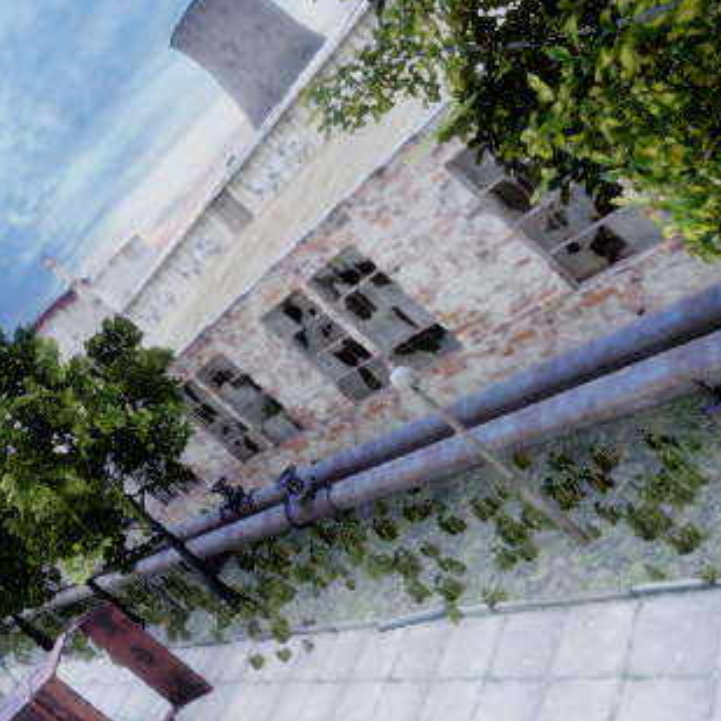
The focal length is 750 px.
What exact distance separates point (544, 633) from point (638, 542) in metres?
1.60

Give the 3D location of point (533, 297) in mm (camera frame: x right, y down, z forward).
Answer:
(2871, -1123, 14108)

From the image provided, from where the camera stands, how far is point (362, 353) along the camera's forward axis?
25.4 metres

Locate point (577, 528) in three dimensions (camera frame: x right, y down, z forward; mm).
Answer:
(2699, 2199, 10658)

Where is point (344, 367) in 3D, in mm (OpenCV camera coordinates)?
(-763, 229, 25884)

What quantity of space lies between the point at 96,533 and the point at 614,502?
10.2 meters

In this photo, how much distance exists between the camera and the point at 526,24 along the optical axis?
5808mm

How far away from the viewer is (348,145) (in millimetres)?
16969

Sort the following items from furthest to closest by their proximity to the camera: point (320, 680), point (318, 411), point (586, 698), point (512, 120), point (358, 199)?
point (318, 411) → point (358, 199) → point (320, 680) → point (586, 698) → point (512, 120)

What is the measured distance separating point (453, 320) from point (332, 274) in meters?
6.04

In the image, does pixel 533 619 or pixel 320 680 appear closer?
pixel 533 619

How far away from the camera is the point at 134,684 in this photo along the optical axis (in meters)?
19.5

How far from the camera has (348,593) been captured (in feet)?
47.5

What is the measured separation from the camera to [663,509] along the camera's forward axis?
9.80m

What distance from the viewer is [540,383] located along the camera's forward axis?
1222 centimetres

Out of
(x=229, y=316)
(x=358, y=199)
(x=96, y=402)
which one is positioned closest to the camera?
(x=358, y=199)

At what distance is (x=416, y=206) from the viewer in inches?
537

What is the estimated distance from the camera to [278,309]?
35092 millimetres

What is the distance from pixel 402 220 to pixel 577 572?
664 cm

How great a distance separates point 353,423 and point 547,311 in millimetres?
6184

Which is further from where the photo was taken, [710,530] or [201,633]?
[201,633]

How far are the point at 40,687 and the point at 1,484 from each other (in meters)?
4.05

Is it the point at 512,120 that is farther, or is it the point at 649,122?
the point at 512,120
